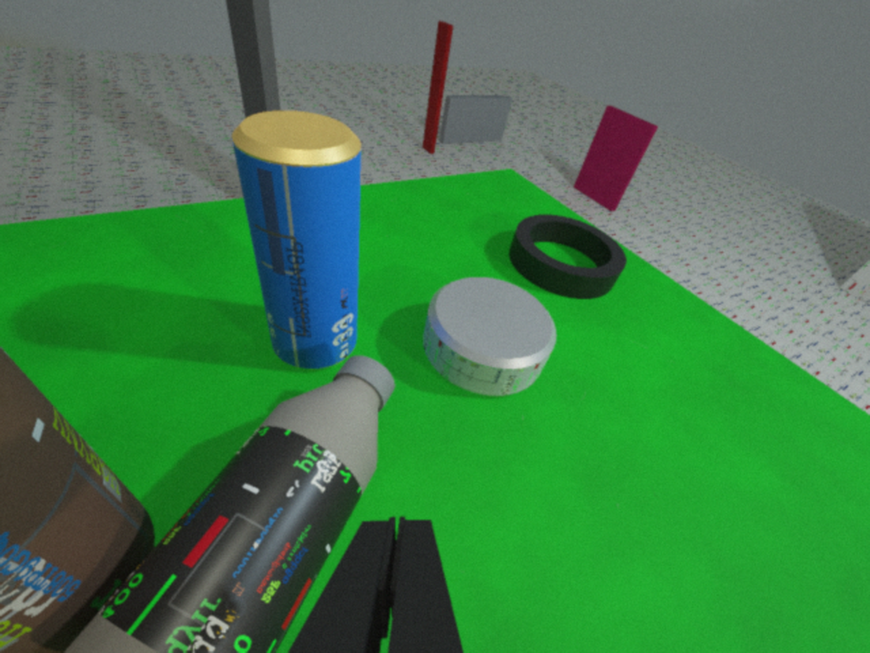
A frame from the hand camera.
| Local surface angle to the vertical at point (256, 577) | 57 degrees |
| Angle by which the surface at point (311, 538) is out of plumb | 35 degrees |
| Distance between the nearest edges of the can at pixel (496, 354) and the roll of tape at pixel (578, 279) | 2 in |
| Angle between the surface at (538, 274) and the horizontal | 90 degrees |
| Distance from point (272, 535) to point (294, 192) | 5 in |
